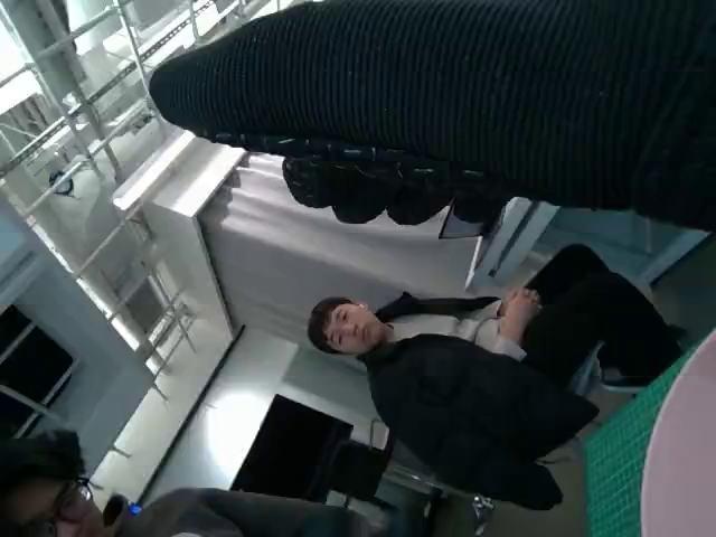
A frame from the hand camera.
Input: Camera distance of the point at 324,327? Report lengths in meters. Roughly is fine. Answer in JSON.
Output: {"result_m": 1.32}
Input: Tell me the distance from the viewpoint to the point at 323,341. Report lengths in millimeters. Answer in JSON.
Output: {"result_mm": 1331}
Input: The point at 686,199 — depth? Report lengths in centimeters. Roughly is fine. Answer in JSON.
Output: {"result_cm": 6}
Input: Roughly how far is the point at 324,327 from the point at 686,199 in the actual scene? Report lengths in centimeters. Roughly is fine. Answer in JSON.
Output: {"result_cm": 128}
